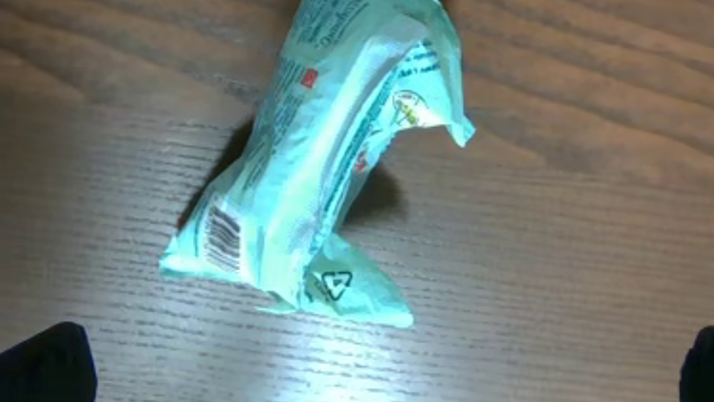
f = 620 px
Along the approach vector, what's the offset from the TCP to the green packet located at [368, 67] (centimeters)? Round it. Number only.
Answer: 9
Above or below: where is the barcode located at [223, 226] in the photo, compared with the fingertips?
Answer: above
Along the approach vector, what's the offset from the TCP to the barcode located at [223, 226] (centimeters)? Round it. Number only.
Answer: 8
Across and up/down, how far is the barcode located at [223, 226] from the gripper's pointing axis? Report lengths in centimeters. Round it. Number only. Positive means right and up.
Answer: [-5, -3]
